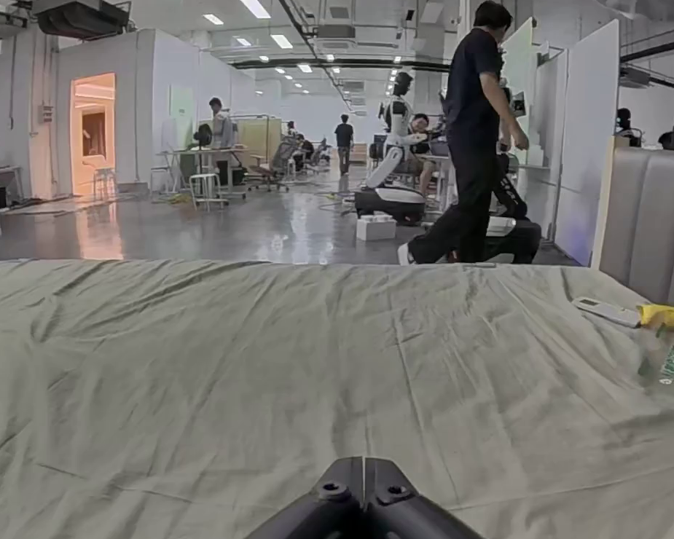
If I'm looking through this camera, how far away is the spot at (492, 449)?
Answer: 0.384 m
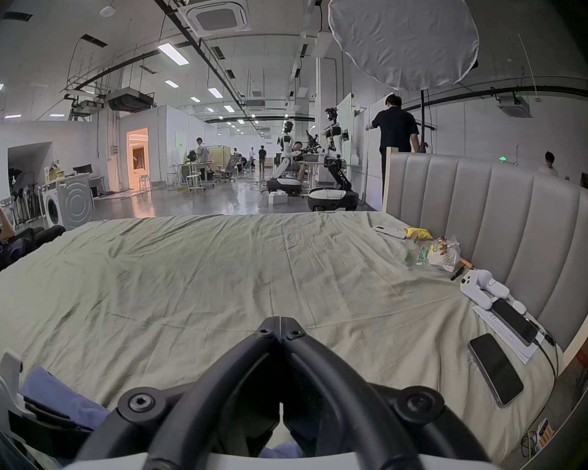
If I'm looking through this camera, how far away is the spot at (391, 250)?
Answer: 0.625 m
